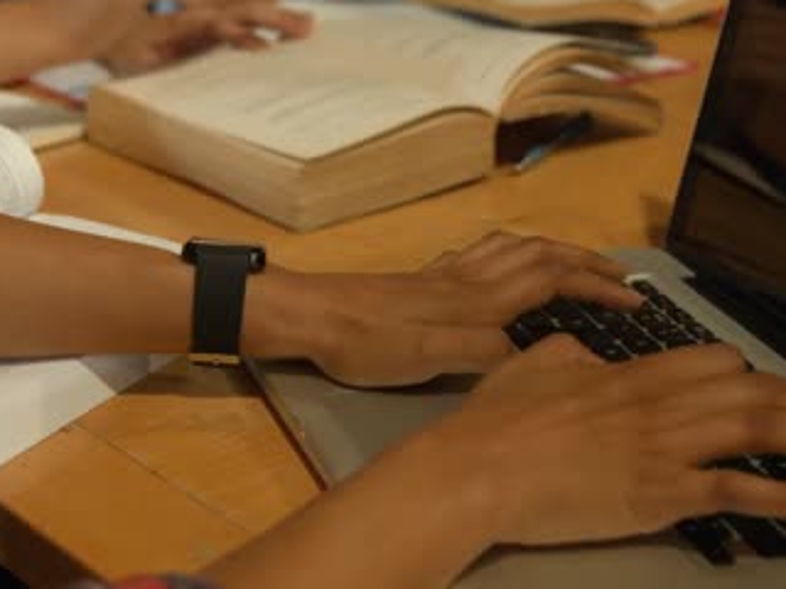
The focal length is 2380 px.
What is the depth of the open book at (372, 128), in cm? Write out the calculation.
Opposite edges: (89, 135), (658, 103)
Actual size parallel to the image plane ≈ 31.0 cm
Size in the image = √((658 − 89)² + (135 − 103)²) = 570 px
Distance from the camera = focal length × actual size ÷ size in the image = 2380 × 31.0 ÷ 570 = 129.4 cm
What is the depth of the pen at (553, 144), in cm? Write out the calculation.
Opposite edges: (512, 167), (593, 118)
Actual size parallel to the image plane ≈ 5.4 cm
Size in the image = √((593 − 512)² + (167 − 118)²) = 95 px
Distance from the camera = focal length × actual size ÷ size in the image = 2380 × 5.4 ÷ 95 = 135.3 cm
